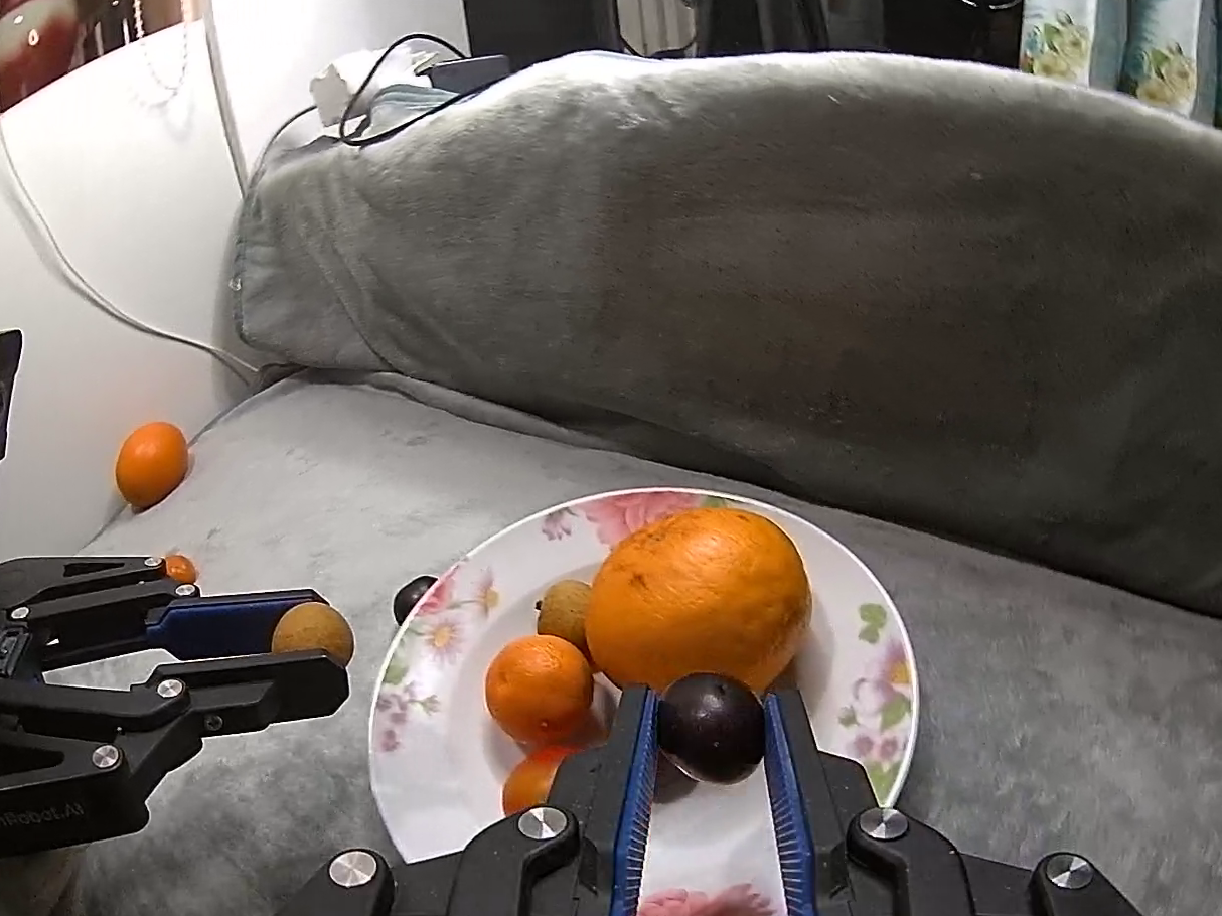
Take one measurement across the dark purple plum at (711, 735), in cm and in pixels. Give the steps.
Real span ≈ 2.1 cm
Edge pixels: (711, 674), (711, 782)
Span in the image = 782 - 674 = 108 px
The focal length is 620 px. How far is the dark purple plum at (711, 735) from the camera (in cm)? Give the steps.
Depth = focal length · real span / span in the image = 620 · 2.1 / 108 = 12.1 cm
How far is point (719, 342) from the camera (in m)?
0.257
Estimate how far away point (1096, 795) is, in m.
0.165
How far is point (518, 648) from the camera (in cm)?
19.3
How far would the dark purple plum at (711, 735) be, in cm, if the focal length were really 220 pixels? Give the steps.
Depth = focal length · real span / span in the image = 220 · 2.1 / 108 = 4.3 cm
